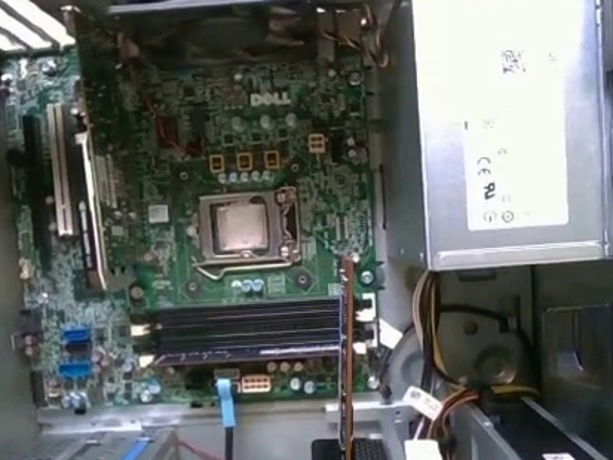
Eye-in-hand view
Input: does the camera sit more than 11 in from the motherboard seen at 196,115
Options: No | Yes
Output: Yes
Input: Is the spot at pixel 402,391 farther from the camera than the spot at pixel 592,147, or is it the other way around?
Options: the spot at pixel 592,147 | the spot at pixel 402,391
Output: the spot at pixel 402,391
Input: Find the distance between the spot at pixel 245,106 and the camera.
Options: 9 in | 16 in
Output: 16 in
